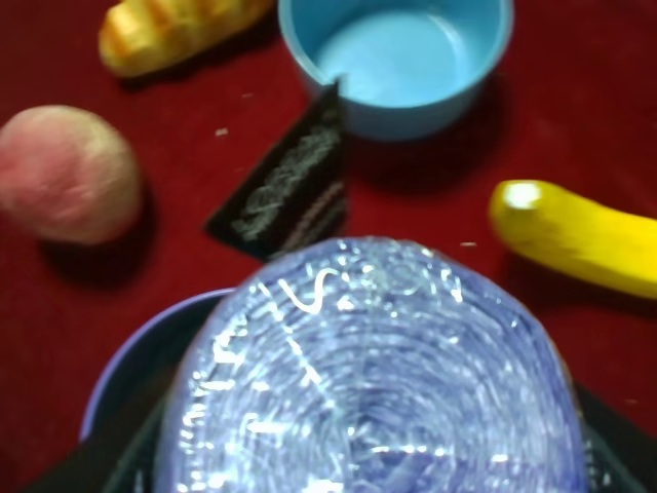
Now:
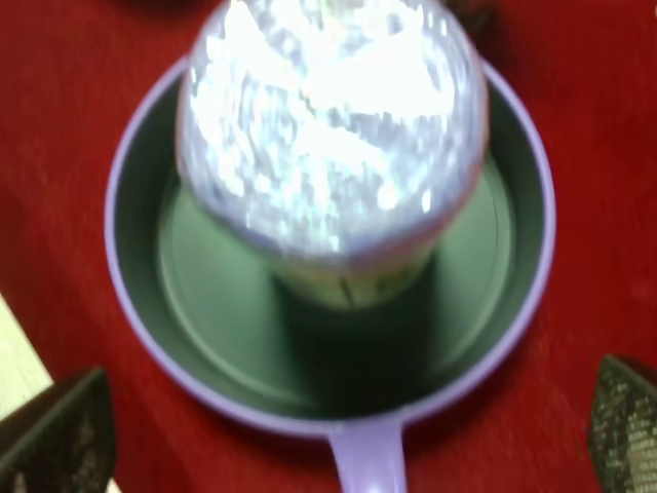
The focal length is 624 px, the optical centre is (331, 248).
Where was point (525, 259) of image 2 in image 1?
hidden
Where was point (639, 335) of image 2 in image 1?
out of view
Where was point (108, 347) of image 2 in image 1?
out of view
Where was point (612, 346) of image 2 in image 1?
out of view
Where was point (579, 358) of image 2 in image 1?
out of view
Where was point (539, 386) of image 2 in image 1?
out of view
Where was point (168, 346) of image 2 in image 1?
out of view
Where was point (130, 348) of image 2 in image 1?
out of view
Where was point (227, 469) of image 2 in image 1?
out of view
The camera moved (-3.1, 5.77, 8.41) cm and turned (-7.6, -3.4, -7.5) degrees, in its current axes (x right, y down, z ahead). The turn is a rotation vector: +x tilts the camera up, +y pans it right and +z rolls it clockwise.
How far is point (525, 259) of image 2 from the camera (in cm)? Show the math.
Match in image 1: hidden, so can't triangulate
Depth by eye: about 21.9 cm
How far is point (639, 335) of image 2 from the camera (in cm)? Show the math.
Match in image 1: out of view, so can't triangulate
Depth by eye: about 22.7 cm
